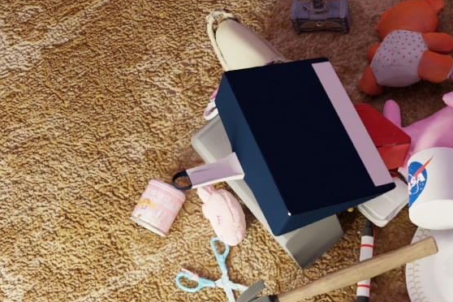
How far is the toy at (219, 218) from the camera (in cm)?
120.1
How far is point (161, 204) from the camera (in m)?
1.206
